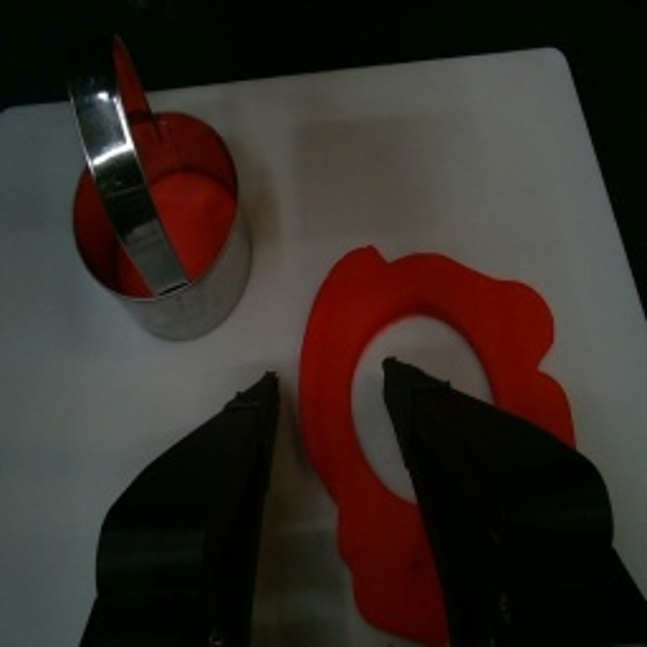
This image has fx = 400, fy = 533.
Please tell me whether the surface at (152, 39) or the surface at (539, 279) is farther from the camera. Answer: surface at (152, 39)
In three-dimensional space, how far apart are the surface at (630, 350) and the white board at (380, 130)? Answer in inches. Roughly is fine. Number only. Answer: 5
the depth at the white board at (380, 130)? Answer in inches. Roughly is fine. Number only. Answer: 7
Looking at this photo, what's the depth of the surface at (408, 592)? Answer in inches. Roughly is fine. Number only. Answer: 5
Now find how far the surface at (327, 438) is from the surface at (152, 39). Answer in inches. Roughly is fine. Number only. Answer: 6
How far away does the surface at (327, 438) sit from the point where this was shot? Answer in inches. Roughly is fine. Number only. Answer: 5
Give the 3D distance separating the surface at (539, 279) and the surface at (408, 592). Answer in inches. Roughly is fine. Number only. Answer: 4
